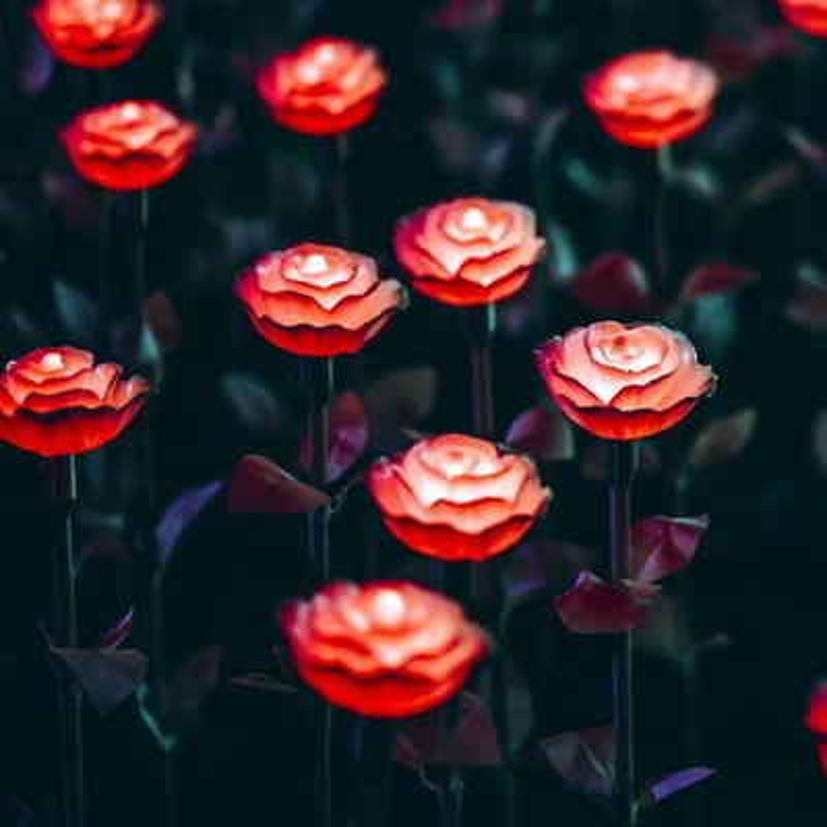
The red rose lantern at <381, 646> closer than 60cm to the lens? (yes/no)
no

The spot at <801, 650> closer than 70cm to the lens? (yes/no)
no

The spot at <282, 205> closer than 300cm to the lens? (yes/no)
yes

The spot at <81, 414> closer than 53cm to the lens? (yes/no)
no

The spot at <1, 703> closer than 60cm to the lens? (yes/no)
no

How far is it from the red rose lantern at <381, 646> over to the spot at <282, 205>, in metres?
0.682

